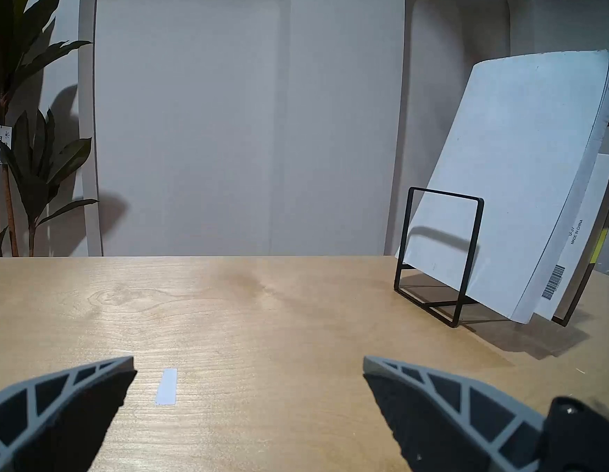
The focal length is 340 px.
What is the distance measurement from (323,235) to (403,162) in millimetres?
597

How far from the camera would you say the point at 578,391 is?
261mm

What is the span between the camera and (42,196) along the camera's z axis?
0.981 meters

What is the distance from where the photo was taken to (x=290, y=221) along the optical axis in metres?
1.455

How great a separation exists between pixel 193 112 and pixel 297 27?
21.36 inches

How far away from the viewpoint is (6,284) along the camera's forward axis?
1.220 feet

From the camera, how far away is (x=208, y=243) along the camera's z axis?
1.545m

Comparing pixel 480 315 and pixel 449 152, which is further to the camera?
pixel 449 152

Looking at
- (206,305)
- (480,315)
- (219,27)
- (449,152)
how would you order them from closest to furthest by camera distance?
1. (206,305)
2. (480,315)
3. (449,152)
4. (219,27)

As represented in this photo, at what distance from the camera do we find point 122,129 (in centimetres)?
134.8

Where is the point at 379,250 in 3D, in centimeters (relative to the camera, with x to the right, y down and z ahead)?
(35.0, 6.2, 159.7)

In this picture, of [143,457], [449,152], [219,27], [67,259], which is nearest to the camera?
[143,457]

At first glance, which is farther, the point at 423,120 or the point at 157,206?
the point at 423,120

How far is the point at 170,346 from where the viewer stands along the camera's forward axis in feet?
0.931

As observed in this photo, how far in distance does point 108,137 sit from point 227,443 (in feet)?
4.907

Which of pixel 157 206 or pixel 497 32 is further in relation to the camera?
pixel 497 32

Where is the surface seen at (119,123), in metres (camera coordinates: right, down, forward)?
(-0.770, -0.490, 1.339)

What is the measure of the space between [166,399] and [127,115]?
1445mm

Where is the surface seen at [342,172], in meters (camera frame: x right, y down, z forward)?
(0.166, -0.273, 1.474)

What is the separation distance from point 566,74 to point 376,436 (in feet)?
1.292

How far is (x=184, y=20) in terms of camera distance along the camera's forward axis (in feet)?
4.377

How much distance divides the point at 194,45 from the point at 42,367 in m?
1.481

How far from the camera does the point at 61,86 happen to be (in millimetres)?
1083
